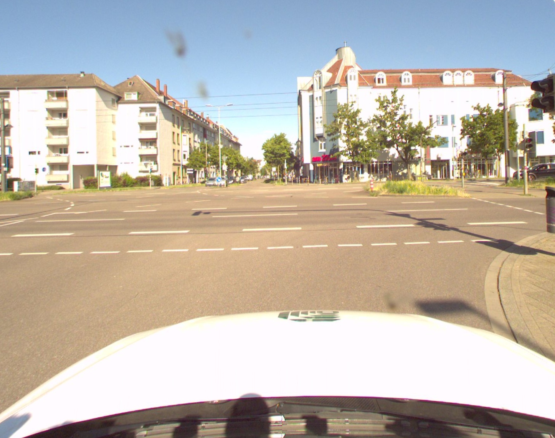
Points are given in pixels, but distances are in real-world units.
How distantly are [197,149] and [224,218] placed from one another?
65.1 meters

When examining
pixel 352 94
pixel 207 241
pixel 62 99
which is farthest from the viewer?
pixel 62 99

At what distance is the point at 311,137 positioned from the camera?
54.8 meters

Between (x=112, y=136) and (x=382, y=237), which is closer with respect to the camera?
(x=382, y=237)

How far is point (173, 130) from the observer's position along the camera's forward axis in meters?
69.4

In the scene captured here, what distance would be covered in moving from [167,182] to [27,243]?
58345mm

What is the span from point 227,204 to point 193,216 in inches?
184

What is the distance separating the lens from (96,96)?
2179 inches

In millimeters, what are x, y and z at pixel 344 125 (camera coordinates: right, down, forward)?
(8161, -11038, 42993)

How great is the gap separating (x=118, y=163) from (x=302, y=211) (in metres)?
56.5

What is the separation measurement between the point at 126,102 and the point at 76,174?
1361 centimetres

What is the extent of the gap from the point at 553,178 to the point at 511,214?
17.8 meters

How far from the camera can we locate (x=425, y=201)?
15.8 m

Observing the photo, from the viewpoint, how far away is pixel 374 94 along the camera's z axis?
5256cm

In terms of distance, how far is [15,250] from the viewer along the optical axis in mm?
8437

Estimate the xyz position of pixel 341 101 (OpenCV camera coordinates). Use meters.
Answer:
(9.39, -16.86, 51.91)

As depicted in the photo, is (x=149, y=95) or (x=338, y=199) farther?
(x=149, y=95)

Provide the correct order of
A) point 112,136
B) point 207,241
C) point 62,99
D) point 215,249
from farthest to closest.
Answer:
1. point 112,136
2. point 62,99
3. point 207,241
4. point 215,249

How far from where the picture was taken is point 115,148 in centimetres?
6170

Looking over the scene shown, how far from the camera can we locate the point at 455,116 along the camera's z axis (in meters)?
52.5

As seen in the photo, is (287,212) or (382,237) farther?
(287,212)

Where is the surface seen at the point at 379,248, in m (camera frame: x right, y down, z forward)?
(1.97, 0.54, 7.13)

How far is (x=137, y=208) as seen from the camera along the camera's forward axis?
17.6 m
